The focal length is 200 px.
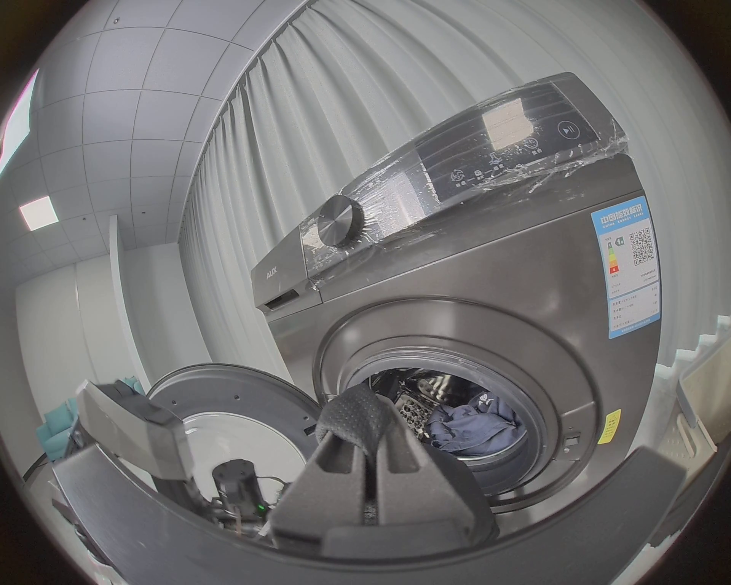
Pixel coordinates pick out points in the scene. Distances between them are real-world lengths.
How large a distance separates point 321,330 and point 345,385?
4.06 inches

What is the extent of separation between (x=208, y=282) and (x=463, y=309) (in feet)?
9.30

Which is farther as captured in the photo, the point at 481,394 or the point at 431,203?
the point at 481,394

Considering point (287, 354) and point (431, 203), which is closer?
point (431, 203)

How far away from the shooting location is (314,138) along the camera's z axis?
81.6cm

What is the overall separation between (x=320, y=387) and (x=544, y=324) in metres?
0.37

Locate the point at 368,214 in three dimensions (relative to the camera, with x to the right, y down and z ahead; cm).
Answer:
(0.3, -8.2, 20.1)

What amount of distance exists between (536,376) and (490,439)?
0.955ft

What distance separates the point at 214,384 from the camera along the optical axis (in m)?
0.27

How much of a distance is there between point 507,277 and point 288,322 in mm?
340

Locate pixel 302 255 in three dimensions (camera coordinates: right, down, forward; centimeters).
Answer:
(-9.1, -5.2, 27.4)

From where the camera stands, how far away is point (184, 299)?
2741mm

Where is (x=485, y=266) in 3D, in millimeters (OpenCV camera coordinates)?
(103, -22, 155)

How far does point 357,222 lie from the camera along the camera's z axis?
20.3 centimetres

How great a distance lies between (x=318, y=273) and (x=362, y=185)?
12.2 centimetres

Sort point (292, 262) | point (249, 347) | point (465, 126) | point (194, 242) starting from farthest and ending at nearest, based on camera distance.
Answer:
1. point (194, 242)
2. point (249, 347)
3. point (292, 262)
4. point (465, 126)

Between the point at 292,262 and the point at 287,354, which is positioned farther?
the point at 287,354

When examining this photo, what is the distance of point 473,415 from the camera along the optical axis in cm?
38.1

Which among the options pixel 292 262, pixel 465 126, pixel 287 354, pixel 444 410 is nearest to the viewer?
pixel 465 126

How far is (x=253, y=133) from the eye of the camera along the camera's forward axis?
111.9 cm

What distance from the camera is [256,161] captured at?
1120 mm

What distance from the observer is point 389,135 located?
66.0cm

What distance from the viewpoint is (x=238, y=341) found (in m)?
1.82
